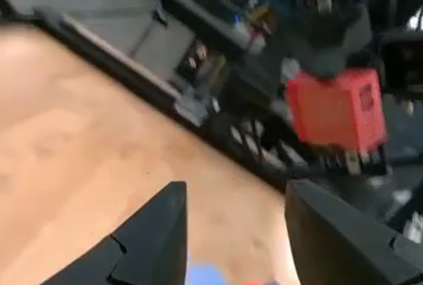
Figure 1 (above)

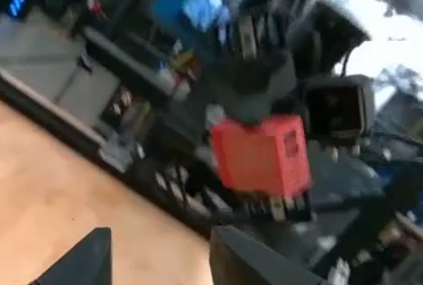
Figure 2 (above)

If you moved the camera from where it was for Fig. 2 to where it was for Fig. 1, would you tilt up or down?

down

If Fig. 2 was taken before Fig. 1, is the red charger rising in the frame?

yes

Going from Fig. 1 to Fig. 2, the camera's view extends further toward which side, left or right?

right

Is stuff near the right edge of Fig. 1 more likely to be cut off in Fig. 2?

no

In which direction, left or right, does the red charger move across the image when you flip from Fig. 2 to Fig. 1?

right

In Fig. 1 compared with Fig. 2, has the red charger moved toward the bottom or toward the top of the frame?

toward the top

